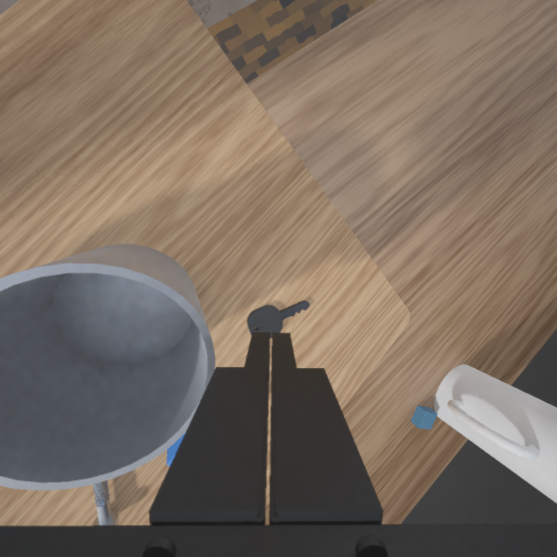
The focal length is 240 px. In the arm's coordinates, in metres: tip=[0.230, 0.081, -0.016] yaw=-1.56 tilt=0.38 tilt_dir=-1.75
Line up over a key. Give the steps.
Key: at (273, 317)
Where the gripper would land: (245, 316)
Offset right in the picture ≈ 0.022 m
Offset up in the picture ≈ -0.002 m
Picture right, in the arm's axes = (cos(yaw), sin(yaw)) = (cos(-1.56), sin(-1.56)) = (0.011, -1.000)
Picture up, in the arm's axes = (-sin(yaw), cos(yaw)) = (1.000, 0.011)
Move = offset right × picture right + offset up × picture up = 0.022 × (0.011, -1.000) + (-0.002) × (1.000, 0.011) = (-0.002, -0.022) m
Target = tip + move = (0.230, 0.081) + (-0.002, -0.022) = (0.228, 0.059) m
Distance to move = √((-0.002)² + (-0.022)²) = 0.022 m
Already lined up (within 0.02 m)? 0.022 ≥ 0.02, so no
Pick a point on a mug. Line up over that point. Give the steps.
Mug: at (97, 365)
Where the gripper would land: (245, 316)
Offset right in the picture ≈ -0.096 m
Offset up in the picture ≈ -0.017 m
Picture right, in the arm's axes = (cos(yaw), sin(yaw)) = (cos(-1.56), sin(-1.56)) = (0.011, -1.000)
Picture up, in the arm's axes = (-sin(yaw), cos(yaw)) = (1.000, 0.011)
Move = offset right × picture right + offset up × picture up = -0.096 × (0.011, -1.000) + (-0.017) × (1.000, 0.011) = (-0.018, 0.096) m
Target = tip + move = (0.230, 0.081) + (-0.018, 0.096) = (0.212, 0.177) m
Distance to move = √((-0.018)² + 0.096²) = 0.098 m
Already lined up (within 0.02 m)? 0.098 ≥ 0.02, so no
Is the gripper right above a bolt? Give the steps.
Bolt: at (103, 505)
Where the gripper would land: (245, 316)
Offset right in the picture ≈ -0.102 m
Offset up in the picture ≈ -0.120 m
Picture right, in the arm's axes = (cos(yaw), sin(yaw)) = (cos(-1.56), sin(-1.56)) = (0.011, -1.000)
Picture up, in the arm's axes = (-sin(yaw), cos(yaw)) = (1.000, 0.011)
Move = offset right × picture right + offset up × picture up = -0.102 × (0.011, -1.000) + (-0.120) × (1.000, 0.011) = (-0.121, 0.101) m
Target = tip + move = (0.230, 0.081) + (-0.121, 0.101) = (0.109, 0.182) m
Distance to move = √((-0.121)² + 0.101²) = 0.158 m
Lined up (within 0.02 m)? 0.158 ≥ 0.02, so no
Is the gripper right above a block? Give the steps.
Block: at (424, 417)
Where the gripper would land: (245, 316)
Offset right in the picture ≈ 0.219 m
Offset up in the picture ≈ -0.151 m
Picture right, in the arm's axes = (cos(yaw), sin(yaw)) = (cos(-1.56), sin(-1.56)) = (0.011, -1.000)
Picture up, in the arm's axes = (-sin(yaw), cos(yaw)) = (1.000, 0.011)
Move = offset right × picture right + offset up × picture up = 0.219 × (0.011, -1.000) + (-0.151) × (1.000, 0.011) = (-0.149, -0.221) m
Target = tip + move = (0.230, 0.081) + (-0.149, -0.221) = (0.081, -0.140) m
Distance to move = √((-0.149)² + (-0.221)²) = 0.267 m
Lined up (within 0.02 m)? 0.267 ≥ 0.02, so no
